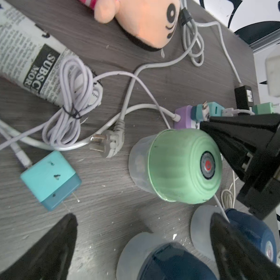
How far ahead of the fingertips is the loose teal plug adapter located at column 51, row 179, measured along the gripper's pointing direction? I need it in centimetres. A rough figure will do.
Close to 6 cm.
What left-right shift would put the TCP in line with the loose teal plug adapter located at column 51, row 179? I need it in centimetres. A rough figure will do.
Approximately 9 cm to the left.
